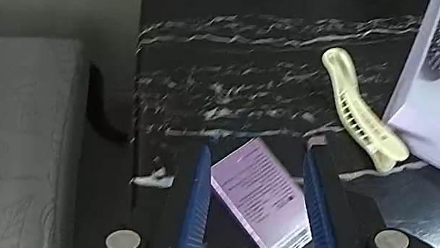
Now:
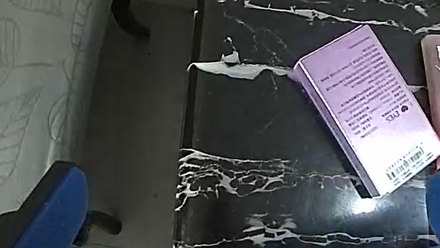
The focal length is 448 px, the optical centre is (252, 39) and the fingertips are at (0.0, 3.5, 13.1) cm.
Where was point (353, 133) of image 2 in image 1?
[251, 220]
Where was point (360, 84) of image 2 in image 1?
[253, 184]
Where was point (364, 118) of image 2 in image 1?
[259, 208]
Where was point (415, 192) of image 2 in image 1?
out of view
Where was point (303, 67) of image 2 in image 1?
[210, 175]
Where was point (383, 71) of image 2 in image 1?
[271, 172]
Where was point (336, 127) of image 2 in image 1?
[239, 215]
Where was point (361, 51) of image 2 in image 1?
[253, 159]
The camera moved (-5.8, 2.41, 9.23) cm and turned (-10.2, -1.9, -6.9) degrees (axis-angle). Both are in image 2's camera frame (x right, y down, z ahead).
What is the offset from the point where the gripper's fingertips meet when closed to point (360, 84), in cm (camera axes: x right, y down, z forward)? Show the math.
Same point in image 1: (253, 184)
Lens distortion: small
Without the rotation = (253, 184) rotated by (10.2, 1.9, 6.9) degrees = (255, 100)
Disparity in x = 255 - 360 = -105 px
Pixels from centre = 255 - 252 = 3 px
Depth = (focal length * move right - pixels from centre * move ahead) / disparity = (448 * (-5.8) - 3 * 9.23) / (-105) = (-2598.4 - 27.69) / (-105) = -2626.09 / (-105) = 25.0 cm
Right of the camera ≈ 6.2 cm
Down from the camera ≈ 2.6 cm
From the fingertips = (right, down, depth) - fingertips = (6.2, 2.6, 25.0) - (0.0, 3.5, 13.1) = (6.2, -0.9, 11.9) cm
Between the fingers? no
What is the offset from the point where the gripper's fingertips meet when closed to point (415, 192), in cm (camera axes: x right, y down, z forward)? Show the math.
Same point in image 1: out of view, so can't triangulate
Depth ≈ 24.1 cm
Right of the camera ≈ 9.6 cm
Down from the camera ≈ 9.0 cm
From the fingertips = (right, down, depth) - fingertips = (9.6, 9.0, 24.1) - (0.0, 3.5, 13.1) = (9.6, 5.5, 11.0) cm
Between the fingers? no
